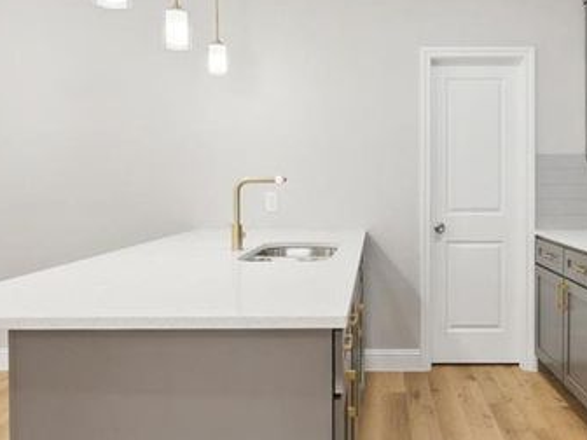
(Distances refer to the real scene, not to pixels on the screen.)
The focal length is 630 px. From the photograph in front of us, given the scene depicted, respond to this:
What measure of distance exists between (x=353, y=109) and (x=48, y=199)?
6.72ft

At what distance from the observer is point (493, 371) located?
3.93 m

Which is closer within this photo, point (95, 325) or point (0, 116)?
point (95, 325)

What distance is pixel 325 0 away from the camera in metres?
3.95

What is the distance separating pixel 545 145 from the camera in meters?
3.83

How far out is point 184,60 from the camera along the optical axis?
4.11 metres

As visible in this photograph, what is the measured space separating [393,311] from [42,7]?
116 inches

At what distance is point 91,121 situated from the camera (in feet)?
13.9

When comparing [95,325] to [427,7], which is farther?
[427,7]

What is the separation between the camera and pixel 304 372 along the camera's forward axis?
1504 mm

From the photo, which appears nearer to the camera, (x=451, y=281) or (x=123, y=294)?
(x=123, y=294)

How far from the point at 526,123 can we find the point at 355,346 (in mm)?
2061

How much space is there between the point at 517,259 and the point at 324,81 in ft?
5.52

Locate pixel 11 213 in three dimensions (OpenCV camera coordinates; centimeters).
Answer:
(-177, -5, 434)

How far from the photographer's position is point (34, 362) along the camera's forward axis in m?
1.59

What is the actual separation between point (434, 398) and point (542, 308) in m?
0.86

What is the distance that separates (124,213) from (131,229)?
0.36ft

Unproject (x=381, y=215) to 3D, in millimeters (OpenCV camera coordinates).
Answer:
(574, -32, 3953)

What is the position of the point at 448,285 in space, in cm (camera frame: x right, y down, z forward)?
(102, 42, 403)

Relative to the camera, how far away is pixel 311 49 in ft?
13.0

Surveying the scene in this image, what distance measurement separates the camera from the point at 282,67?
4.00 metres
